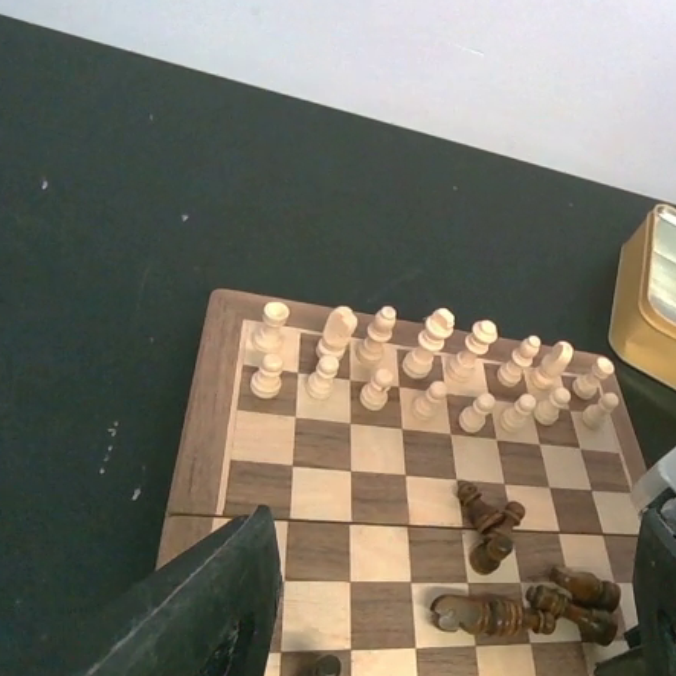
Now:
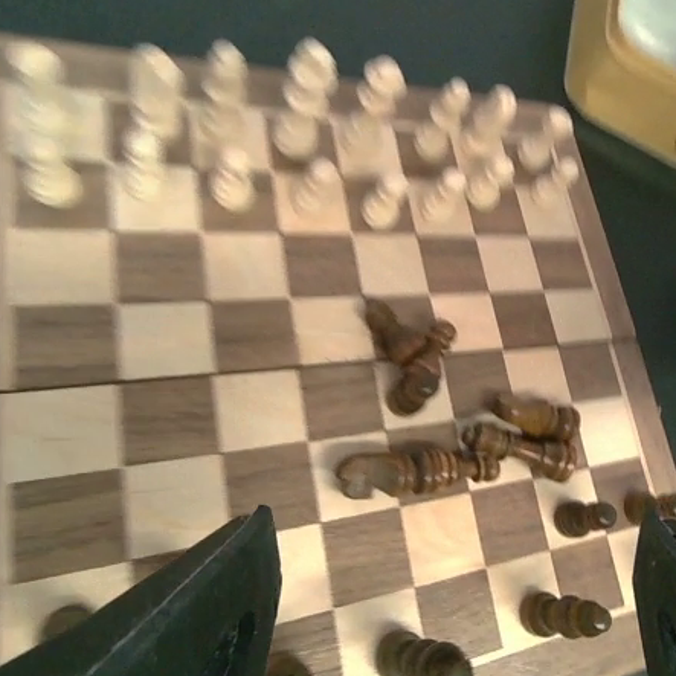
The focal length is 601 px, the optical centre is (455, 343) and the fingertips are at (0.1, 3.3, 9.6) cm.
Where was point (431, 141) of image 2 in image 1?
[510, 374]
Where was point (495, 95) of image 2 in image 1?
[558, 347]
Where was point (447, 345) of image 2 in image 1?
[518, 521]
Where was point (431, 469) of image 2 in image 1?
[502, 614]
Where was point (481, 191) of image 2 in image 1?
[545, 412]
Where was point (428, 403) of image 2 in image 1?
[501, 564]
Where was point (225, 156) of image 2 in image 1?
[377, 375]
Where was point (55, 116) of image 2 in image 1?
[274, 343]
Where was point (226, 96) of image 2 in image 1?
[380, 337]
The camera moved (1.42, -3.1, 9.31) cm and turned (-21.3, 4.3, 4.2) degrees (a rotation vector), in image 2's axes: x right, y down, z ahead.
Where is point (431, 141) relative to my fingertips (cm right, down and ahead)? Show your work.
Match in image 1: (510, 374)
Lens distortion: small
Corrected for the turn = (510, 374) rotated by (21.3, -4.3, -4.2) degrees = (460, 141)
Parallax in x = 460 - 431 = 29 px
Pixels from centre = 460 - 455 = 5 px
Depth = (focal length · move right - pixels from centre · move ahead) / parallax = (601 · 1.42 - 5 · 9.31) / 29 = (853.42 - 46.55) / 29 = 806.87 / 29 = 27.8 cm
Right of the camera = (x - centre x) · depth / focal length = (431 - 455) · 27.8 / 601 = -1.1 cm
Down from the camera = (y - centre y) · depth / focal length = (141 - 343) · 27.8 / 601 = -9.3 cm
Offset = (right, down, depth) - fingertips = (-1.1, -9.3, 27.8) - (0.1, 3.3, 9.6) = (-1.2, -12.6, 18.2) cm
Between the fingers? no
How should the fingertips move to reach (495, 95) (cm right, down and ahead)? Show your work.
Match in image 1: (558, 347)
Lens distortion: small, but there's too little parallax to triangulate reliably
Depth by eye ≈ 27.8 cm
Right of the camera = (x - centre x) · depth / focal length = (495 - 455) · 27.8 / 601 = 1.9 cm
Down from the camera = (y - centre y) · depth / focal length = (95 - 343) · 27.8 / 601 = -11.5 cm
Offset = (right, down, depth) - fingertips = (1.9, -11.5, 27.8) - (0.1, 3.3, 9.6) = (1.8, -14.8, 18.2) cm
Between the fingers? no
